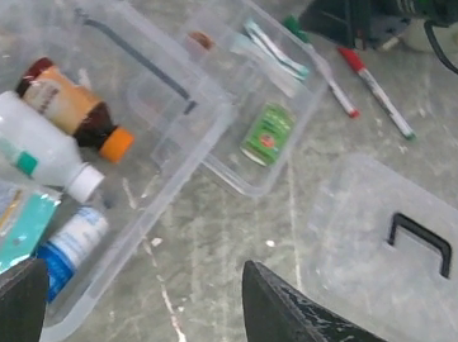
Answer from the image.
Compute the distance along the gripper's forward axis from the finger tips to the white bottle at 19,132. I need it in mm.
approx. 201 mm
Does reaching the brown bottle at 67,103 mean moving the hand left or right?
left
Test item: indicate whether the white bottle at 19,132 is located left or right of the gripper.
left
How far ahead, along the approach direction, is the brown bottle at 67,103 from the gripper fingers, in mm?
approx. 237 mm
